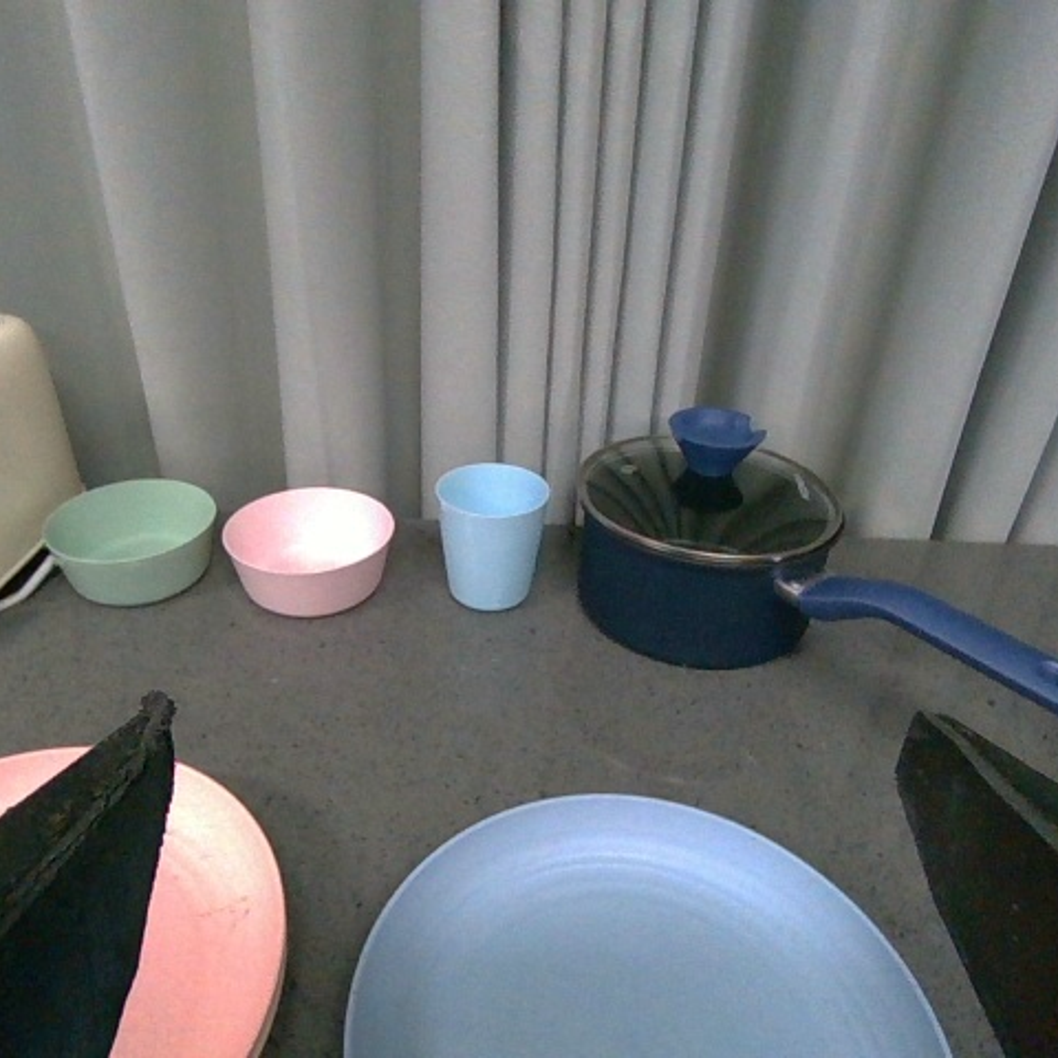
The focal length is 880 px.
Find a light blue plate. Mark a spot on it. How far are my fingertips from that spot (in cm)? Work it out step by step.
Where the fingertips would meet: pixel (525, 737), depth ≈ 10.0 cm
Light blue plate: pixel (633, 937), depth ≈ 37.9 cm
Forward = object depth − fingertip depth = 37.9 − 10.0 = 27.9 cm
Right of the fingertips ≈ 6.9 cm
Down from the fingertips ≈ 15.0 cm
Straight-line distance = √(forward² + right² + down²) = √(27.9² + 6.9² + 15.0²) = 32.4 cm
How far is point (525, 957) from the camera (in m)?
0.37
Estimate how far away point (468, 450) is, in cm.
67.5
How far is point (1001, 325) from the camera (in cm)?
61.5
